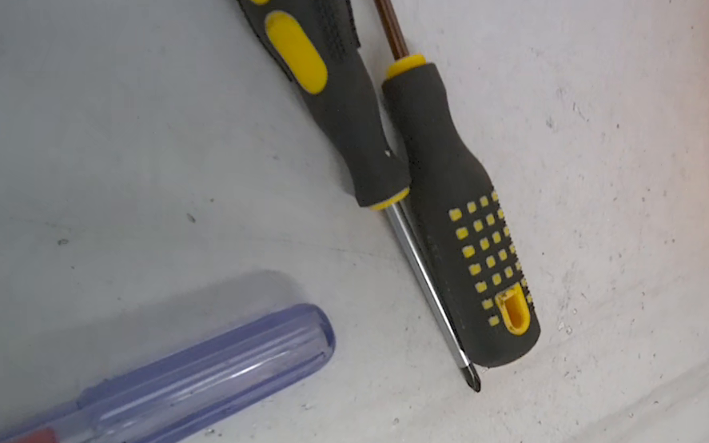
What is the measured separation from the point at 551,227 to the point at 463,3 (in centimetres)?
8.4

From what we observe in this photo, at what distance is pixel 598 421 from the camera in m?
0.221

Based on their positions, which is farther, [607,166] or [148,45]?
[607,166]

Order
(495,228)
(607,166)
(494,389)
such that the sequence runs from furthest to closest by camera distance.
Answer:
(607,166) → (494,389) → (495,228)

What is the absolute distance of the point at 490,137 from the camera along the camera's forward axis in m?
0.199

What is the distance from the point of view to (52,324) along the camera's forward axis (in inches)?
5.49

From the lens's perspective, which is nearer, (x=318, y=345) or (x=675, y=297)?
(x=318, y=345)

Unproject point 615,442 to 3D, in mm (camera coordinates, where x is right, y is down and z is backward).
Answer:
(124, 98, -226)

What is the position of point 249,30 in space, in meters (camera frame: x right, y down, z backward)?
(-0.026, -0.046, -0.164)

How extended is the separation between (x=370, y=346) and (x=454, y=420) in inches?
1.76

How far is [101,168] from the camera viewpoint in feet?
0.480

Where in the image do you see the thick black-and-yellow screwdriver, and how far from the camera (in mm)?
(291, 5), 144 mm

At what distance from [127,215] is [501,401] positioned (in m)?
0.137

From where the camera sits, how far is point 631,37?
23.6 cm

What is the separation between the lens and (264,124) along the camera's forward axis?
163 millimetres

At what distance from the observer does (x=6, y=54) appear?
5.54 inches

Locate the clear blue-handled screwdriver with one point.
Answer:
(173, 371)

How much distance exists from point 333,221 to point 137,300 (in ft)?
0.185

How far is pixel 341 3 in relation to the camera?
149mm
